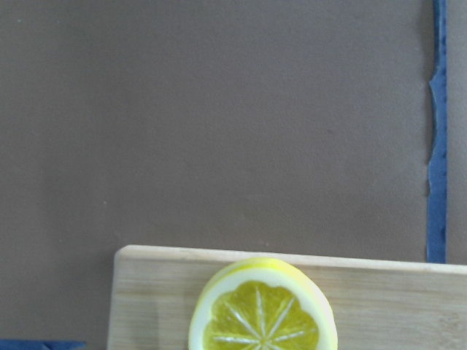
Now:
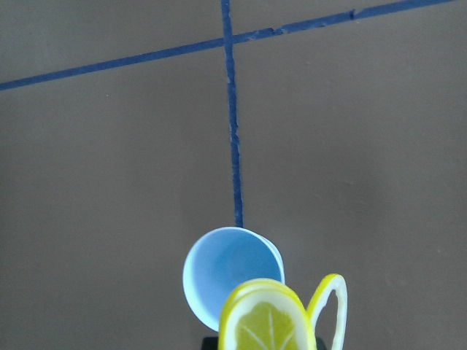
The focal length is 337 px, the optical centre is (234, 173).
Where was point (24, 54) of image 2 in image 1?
out of view
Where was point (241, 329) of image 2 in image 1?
moved
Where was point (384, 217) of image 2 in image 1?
out of view
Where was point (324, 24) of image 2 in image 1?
out of view
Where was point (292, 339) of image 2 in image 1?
moved
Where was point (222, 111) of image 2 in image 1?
out of view
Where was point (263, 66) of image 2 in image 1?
out of view
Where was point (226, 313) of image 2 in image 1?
moved
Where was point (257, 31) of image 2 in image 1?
out of view
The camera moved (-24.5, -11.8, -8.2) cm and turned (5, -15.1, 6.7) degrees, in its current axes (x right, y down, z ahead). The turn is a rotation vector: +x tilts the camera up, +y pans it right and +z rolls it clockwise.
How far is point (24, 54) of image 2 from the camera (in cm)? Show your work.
Match in image 1: out of view, so can't triangulate
Estimated depth ~ 43.8 cm
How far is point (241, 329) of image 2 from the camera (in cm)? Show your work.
Match in image 1: it moved, so can't triangulate
Estimated depth ~ 12.7 cm
